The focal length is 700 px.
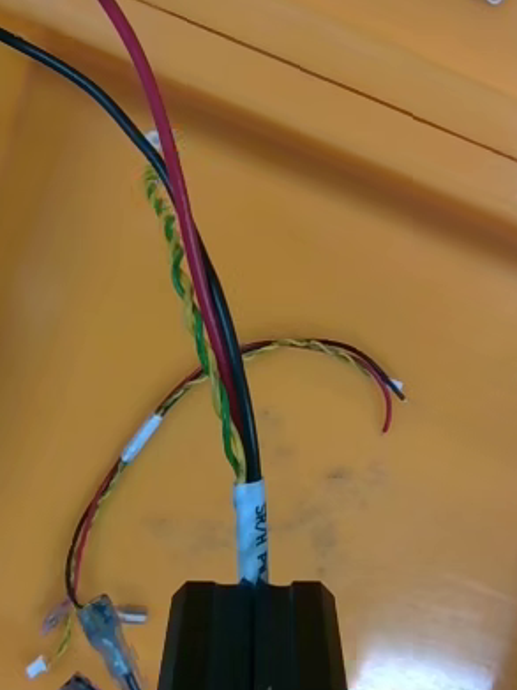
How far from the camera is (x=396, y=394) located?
26.7 centimetres

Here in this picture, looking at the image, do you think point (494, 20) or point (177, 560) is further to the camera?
point (177, 560)

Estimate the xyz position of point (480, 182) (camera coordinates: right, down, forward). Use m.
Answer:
(0.060, -0.044, 0.184)

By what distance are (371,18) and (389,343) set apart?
11.7 centimetres

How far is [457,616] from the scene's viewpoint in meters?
0.296

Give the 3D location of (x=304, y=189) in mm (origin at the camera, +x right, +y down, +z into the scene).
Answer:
(16, -56, 247)

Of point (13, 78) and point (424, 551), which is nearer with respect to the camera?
point (13, 78)

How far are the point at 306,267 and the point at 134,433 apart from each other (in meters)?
0.092

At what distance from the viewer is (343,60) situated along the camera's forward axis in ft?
0.575

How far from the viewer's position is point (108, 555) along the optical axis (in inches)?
11.39

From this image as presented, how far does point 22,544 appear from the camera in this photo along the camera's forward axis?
11.36 inches

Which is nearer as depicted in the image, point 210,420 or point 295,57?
point 295,57

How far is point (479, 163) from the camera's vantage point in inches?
7.17

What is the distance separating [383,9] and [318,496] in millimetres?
183

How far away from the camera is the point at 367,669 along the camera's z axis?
0.996 feet

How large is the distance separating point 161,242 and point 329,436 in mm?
98

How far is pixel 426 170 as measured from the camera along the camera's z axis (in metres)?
0.183

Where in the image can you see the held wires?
(202, 283)
